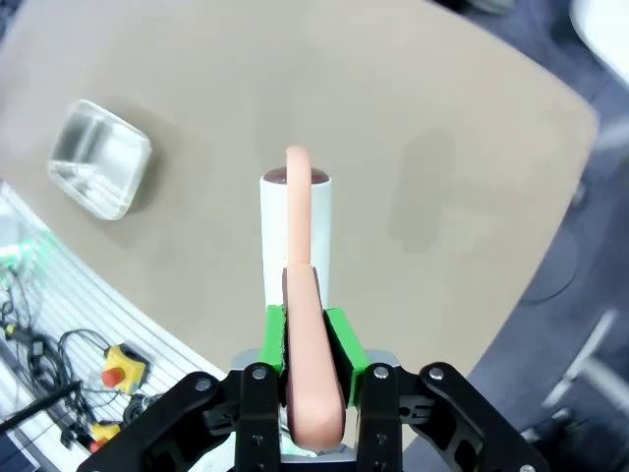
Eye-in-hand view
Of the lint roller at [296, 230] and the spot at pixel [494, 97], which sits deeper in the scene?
It would be the spot at pixel [494, 97].
